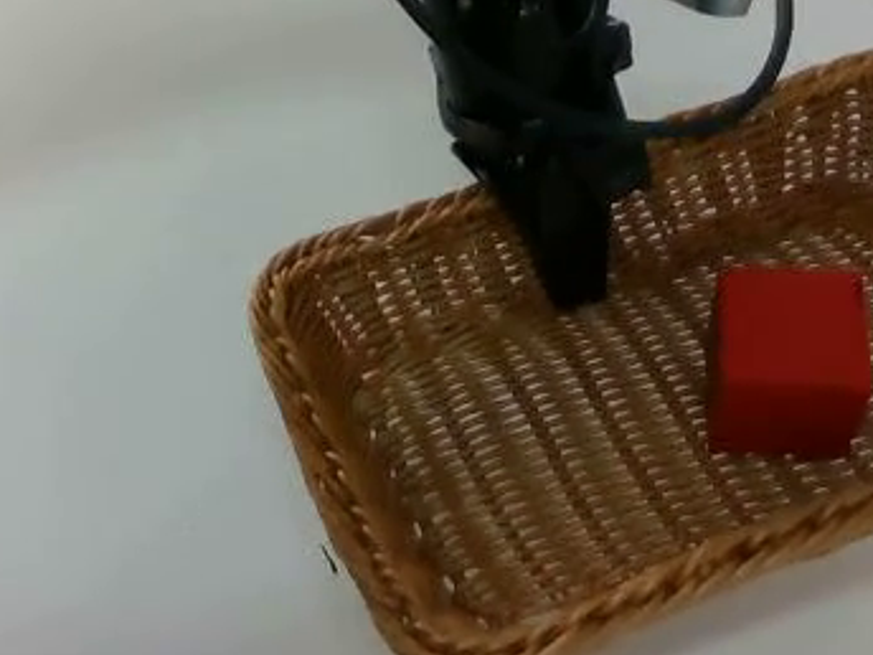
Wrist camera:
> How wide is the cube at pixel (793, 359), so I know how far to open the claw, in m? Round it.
Measured across, the cube at pixel (793, 359) comes to 0.06 m.
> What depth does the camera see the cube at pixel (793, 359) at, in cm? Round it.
The cube at pixel (793, 359) is at a depth of 59 cm.
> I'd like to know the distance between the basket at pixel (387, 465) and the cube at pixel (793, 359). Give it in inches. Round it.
The distance from the basket at pixel (387, 465) to the cube at pixel (793, 359) is 6 in.
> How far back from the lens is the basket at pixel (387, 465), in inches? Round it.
From the lens, the basket at pixel (387, 465) is about 25 in away.
